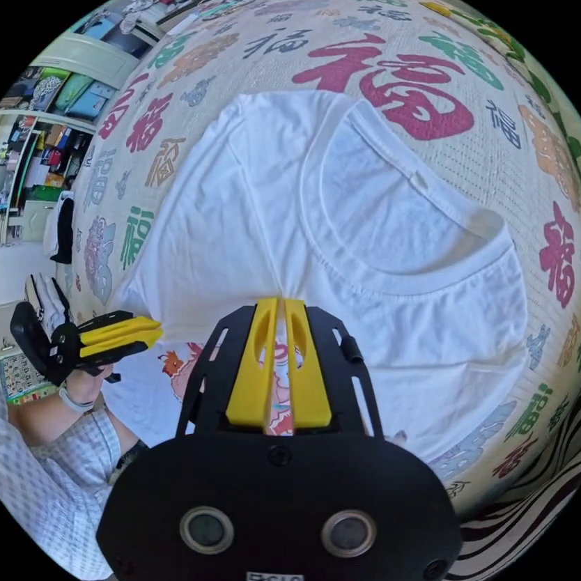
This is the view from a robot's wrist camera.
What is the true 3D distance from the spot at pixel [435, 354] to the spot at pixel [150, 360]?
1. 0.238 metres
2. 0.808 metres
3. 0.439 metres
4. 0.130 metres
3. 0.439 metres
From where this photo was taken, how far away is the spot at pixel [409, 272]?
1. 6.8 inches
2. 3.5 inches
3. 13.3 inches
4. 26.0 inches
1. 6.8 inches
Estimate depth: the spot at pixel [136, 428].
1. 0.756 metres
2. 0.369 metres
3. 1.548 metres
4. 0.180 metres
2. 0.369 metres
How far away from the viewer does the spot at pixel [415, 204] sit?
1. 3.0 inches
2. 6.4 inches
2. 6.4 inches
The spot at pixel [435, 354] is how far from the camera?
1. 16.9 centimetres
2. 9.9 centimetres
1. 16.9 centimetres
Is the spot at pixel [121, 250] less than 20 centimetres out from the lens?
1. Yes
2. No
2. No
